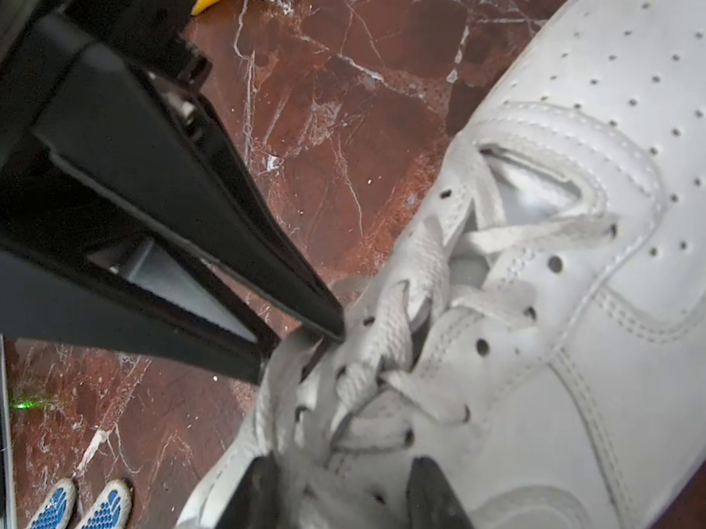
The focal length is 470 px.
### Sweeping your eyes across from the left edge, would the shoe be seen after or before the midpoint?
after

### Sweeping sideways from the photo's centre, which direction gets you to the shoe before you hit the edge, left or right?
right

